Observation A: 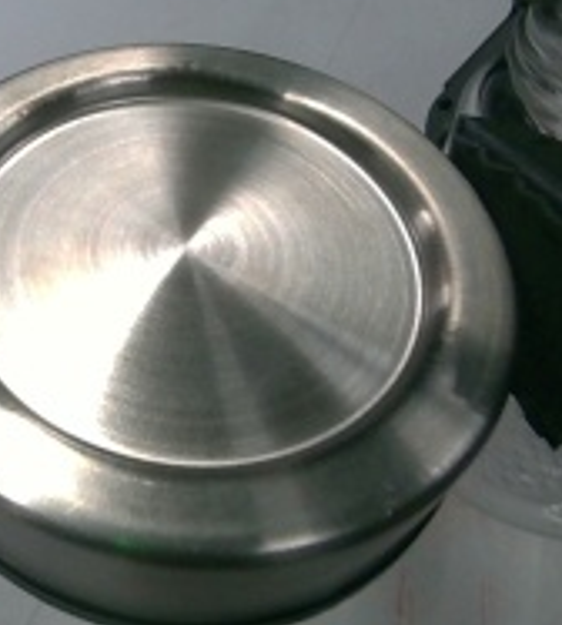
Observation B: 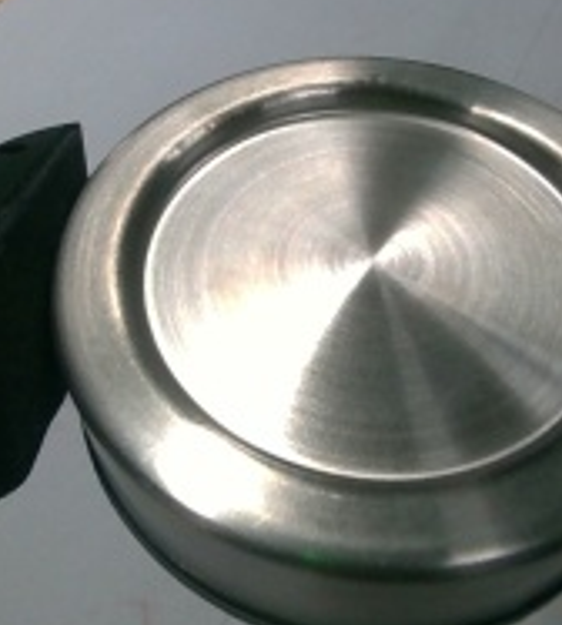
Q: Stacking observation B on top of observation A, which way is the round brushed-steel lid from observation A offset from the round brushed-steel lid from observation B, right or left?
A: Left
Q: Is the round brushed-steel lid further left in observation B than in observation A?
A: No
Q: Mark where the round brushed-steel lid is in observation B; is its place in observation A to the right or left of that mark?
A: Left
